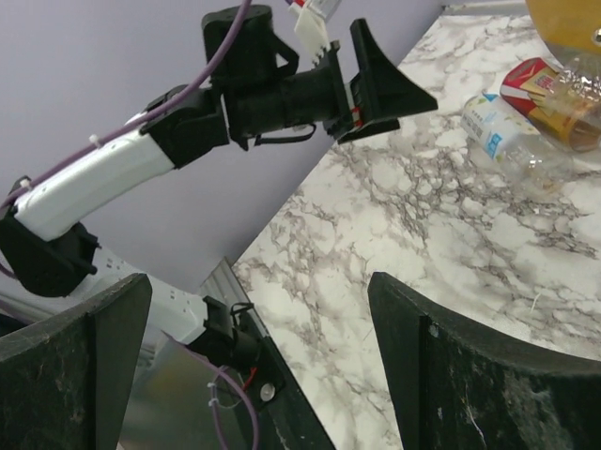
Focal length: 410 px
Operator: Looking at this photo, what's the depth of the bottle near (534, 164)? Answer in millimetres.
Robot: 474
